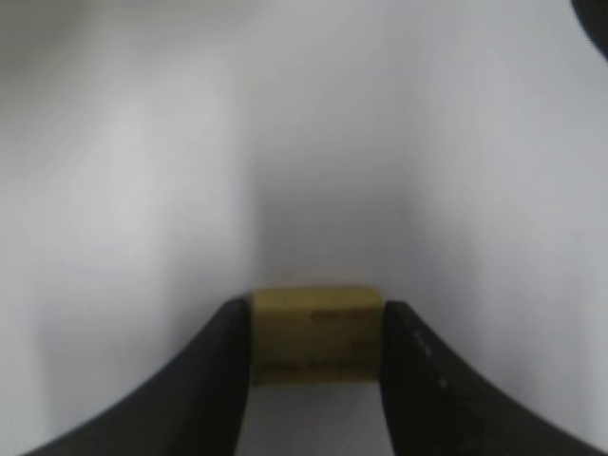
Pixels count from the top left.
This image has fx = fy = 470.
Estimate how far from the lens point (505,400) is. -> Roughly 76 mm
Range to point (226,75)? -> Roughly 114 mm
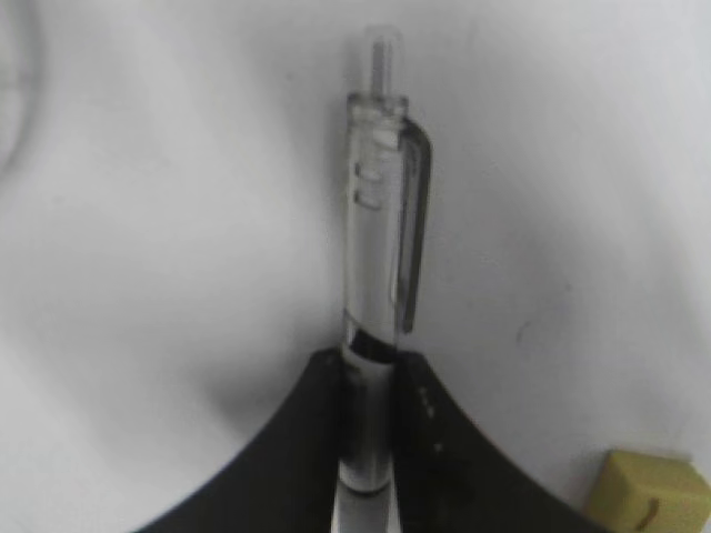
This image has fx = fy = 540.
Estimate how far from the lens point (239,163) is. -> Roughly 100 mm
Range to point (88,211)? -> Roughly 103 mm
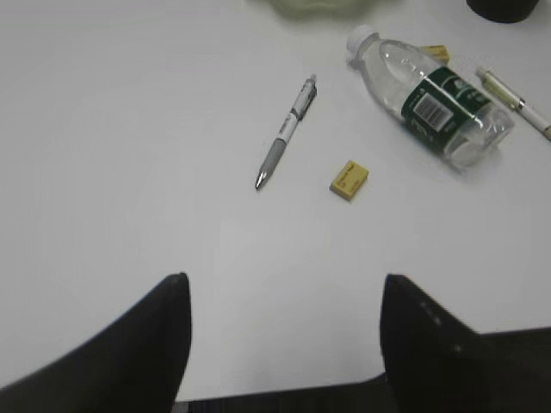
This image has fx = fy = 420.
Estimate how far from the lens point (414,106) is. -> Roughly 381 mm
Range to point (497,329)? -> Roughly 324 mm
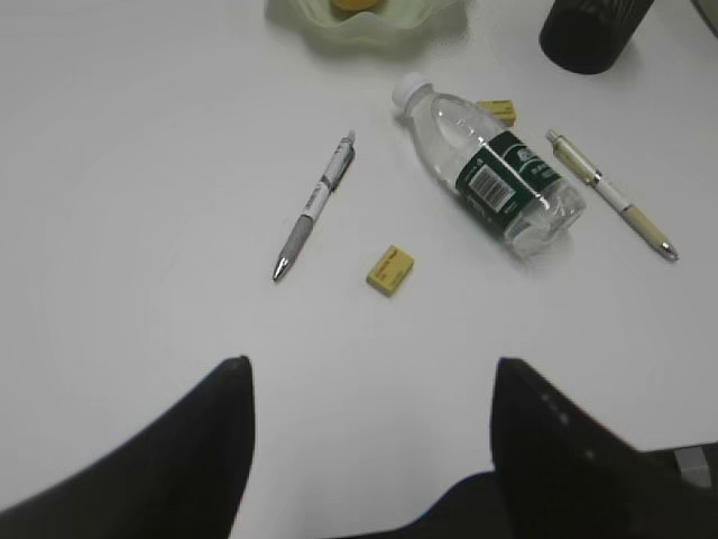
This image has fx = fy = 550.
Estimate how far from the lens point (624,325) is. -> Roughly 404 mm
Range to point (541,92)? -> Roughly 511 mm
